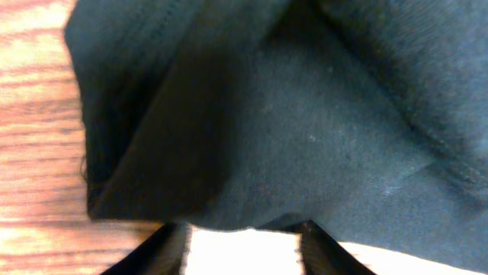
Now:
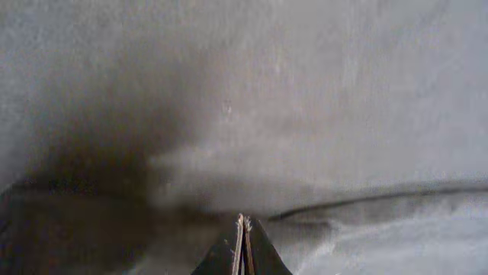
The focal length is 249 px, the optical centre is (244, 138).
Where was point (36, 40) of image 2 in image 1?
out of view
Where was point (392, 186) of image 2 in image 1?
out of view
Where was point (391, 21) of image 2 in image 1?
out of view
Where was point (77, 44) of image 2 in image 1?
out of view
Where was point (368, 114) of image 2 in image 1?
out of view
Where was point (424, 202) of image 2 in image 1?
out of view
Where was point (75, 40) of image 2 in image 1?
out of view
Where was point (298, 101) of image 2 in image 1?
out of view
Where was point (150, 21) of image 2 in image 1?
out of view
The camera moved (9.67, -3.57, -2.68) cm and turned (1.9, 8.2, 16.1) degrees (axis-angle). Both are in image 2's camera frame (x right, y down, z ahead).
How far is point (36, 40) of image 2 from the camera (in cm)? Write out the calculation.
Match in image 1: out of view, so can't triangulate
Estimated depth: about 11.8 cm
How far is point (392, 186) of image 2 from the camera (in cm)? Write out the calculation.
Match in image 1: out of view, so can't triangulate
Estimated depth: about 19.2 cm
